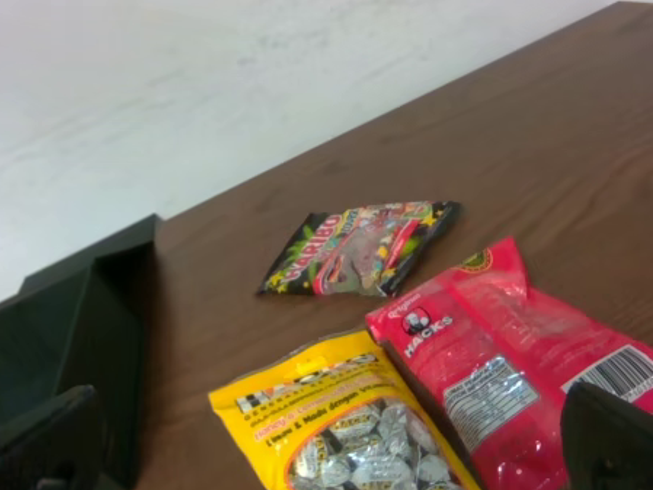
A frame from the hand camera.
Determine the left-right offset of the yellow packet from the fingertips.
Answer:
0.7 cm right
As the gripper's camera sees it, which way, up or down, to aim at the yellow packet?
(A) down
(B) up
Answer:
A
